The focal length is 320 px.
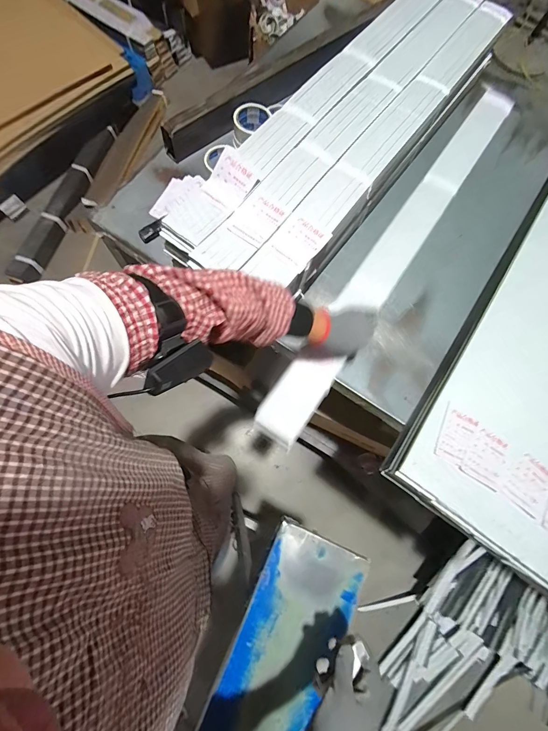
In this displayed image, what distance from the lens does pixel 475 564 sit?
124.0 cm

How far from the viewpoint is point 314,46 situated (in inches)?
31.85

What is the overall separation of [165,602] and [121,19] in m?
2.58

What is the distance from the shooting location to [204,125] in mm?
765

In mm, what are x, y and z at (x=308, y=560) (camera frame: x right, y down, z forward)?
(64, 358, 591)

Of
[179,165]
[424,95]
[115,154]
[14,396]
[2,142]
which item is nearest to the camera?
[14,396]

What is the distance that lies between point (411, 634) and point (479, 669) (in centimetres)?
26.5

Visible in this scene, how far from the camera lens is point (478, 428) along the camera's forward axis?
588mm

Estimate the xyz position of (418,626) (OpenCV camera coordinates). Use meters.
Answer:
(0.554, 1.001, 1.234)

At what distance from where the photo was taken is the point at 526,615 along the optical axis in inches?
48.02

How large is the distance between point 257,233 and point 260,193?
0.265ft

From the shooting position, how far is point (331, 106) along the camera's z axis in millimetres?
647

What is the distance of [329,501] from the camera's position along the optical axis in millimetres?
1405

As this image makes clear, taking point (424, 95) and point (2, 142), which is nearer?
point (424, 95)

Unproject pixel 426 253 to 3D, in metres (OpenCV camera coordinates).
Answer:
(0.358, -0.262, 0.756)

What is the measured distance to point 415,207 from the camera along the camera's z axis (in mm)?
699

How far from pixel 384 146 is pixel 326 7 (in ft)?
2.44

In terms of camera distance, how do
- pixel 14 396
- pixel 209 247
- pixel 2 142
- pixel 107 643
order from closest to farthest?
pixel 14 396
pixel 107 643
pixel 209 247
pixel 2 142

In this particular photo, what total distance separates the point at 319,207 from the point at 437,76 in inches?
17.97

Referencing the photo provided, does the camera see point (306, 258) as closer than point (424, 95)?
Yes

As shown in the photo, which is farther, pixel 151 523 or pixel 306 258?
pixel 306 258

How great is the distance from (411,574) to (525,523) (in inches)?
39.07

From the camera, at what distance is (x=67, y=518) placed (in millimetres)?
208
